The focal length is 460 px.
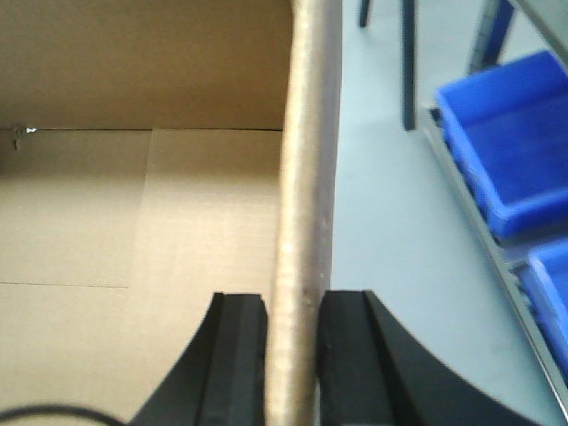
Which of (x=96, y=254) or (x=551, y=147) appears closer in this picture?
(x=96, y=254)

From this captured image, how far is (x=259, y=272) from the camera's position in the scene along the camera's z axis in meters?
0.318

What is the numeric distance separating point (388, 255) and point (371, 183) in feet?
0.756

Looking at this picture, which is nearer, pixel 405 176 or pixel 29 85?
pixel 29 85

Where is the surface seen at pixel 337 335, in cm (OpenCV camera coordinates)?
(1.1, 2.5, 9.6)

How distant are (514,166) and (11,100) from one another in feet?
3.887

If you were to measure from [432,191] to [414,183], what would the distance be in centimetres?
5.9

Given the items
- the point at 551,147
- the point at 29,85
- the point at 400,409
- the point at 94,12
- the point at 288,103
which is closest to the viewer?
the point at 400,409

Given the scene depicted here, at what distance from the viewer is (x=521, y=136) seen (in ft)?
4.004

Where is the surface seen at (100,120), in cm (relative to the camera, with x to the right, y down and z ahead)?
(-14.2, -7.2, 35.6)

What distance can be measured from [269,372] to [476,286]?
1.248 metres

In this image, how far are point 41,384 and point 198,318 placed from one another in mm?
116

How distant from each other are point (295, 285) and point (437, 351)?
1209mm

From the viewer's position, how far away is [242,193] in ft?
1.093

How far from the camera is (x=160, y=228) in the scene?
338mm

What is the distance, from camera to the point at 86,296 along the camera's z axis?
0.339m

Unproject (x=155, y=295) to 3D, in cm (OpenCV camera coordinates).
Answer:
(-9.1, 5.8, 32.9)

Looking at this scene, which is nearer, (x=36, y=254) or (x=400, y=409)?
(x=400, y=409)

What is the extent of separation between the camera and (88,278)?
0.340 m

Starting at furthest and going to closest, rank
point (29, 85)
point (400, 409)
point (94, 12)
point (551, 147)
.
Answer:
1. point (551, 147)
2. point (29, 85)
3. point (94, 12)
4. point (400, 409)

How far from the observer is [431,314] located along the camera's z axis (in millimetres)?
1228

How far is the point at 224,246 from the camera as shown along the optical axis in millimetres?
325

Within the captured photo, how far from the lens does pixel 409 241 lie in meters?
1.309
